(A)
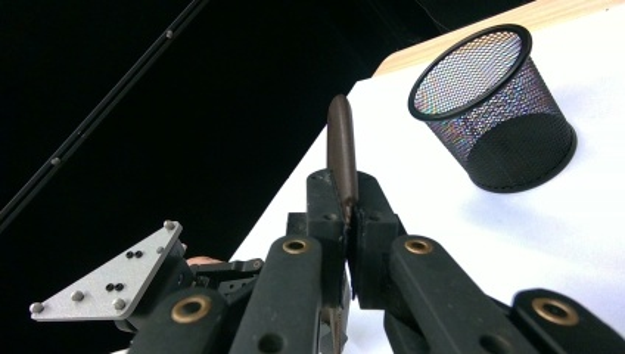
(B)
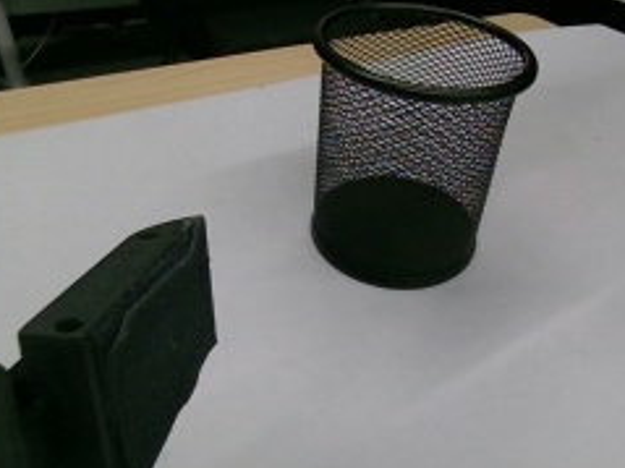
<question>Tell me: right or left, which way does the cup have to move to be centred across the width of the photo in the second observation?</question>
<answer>left</answer>
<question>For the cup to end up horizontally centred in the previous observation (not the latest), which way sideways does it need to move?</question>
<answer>left</answer>
